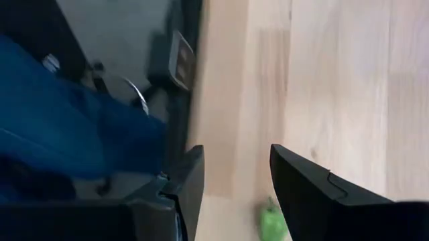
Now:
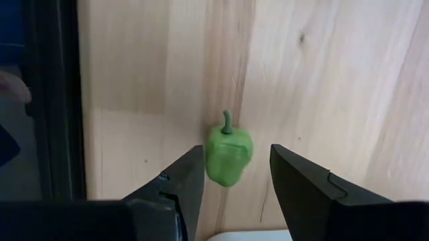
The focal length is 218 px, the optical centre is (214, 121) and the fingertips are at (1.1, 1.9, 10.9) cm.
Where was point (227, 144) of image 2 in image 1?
[271, 216]
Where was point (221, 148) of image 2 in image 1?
[268, 219]
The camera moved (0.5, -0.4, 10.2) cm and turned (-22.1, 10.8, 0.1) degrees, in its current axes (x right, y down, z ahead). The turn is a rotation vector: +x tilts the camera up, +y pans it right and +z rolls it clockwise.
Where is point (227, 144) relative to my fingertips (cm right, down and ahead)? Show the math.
Match in image 1: (271, 216)
Lens distortion: small, but the shift is too small to rely on once the turn is undone
Estimated depth ≈ 11.6 cm
Right of the camera = (x - centre x) * depth / focal length = (227 - 214) * 11.6 / 218 = 0.7 cm
Down from the camera = (y - centre y) * depth / focal length = (144 - 121) * 11.6 / 218 = 1.2 cm
Offset = (right, down, depth) - fingertips = (0.7, 1.2, 11.6) - (1.1, 1.9, 10.9) = (-0.4, -0.7, 0.7) cm
Is that point where the fingertips would close? maybe
